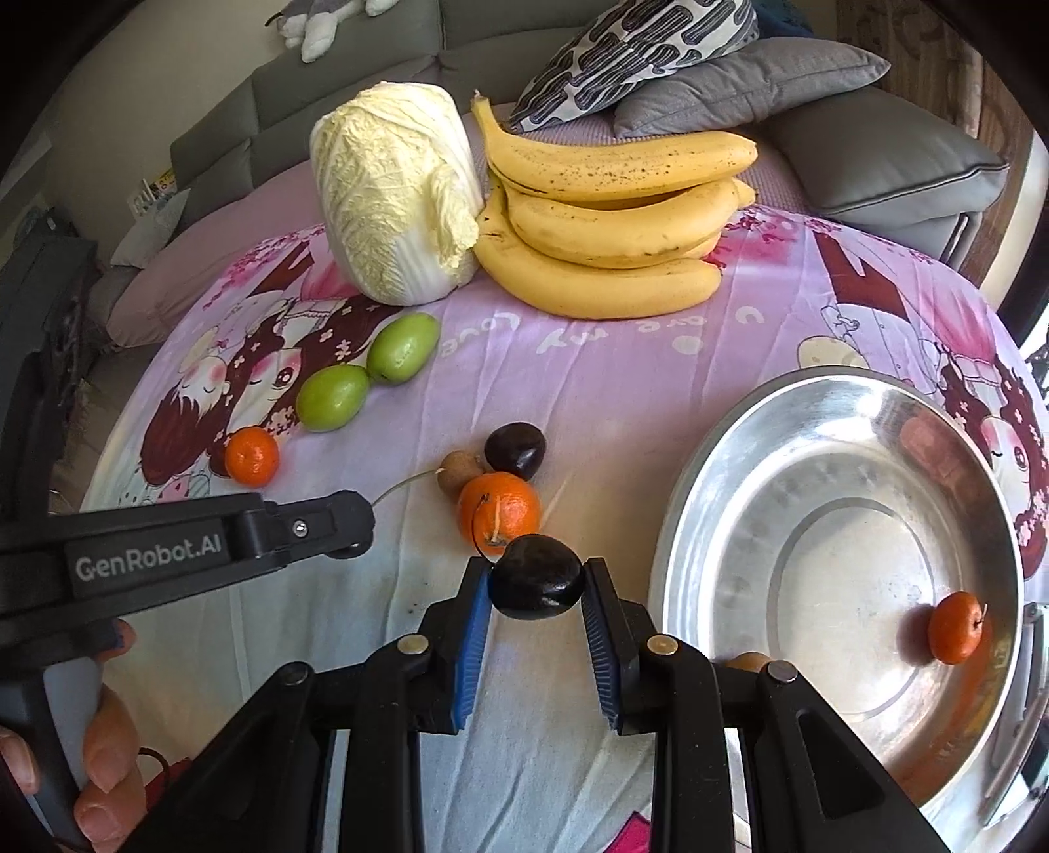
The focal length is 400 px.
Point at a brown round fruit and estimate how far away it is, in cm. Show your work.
Location: (458, 470)
Endpoints: (440, 488), (475, 454)
Apparent span = sqrt((475 - 440)**2 + (488 - 454)**2) = 49 px
True span ~ 2.4 cm
Depth = focal length * true span / apparent span = 400 * 2.4 / 49 = 19.6 cm
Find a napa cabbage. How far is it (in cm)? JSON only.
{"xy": [393, 196], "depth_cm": 18.4}
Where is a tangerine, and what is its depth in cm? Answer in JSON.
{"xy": [499, 512], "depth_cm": 17.0}
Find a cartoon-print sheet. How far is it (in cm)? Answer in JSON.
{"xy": [590, 367], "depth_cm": 23.0}
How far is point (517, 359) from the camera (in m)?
0.242
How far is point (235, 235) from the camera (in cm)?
64.5
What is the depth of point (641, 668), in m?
0.075
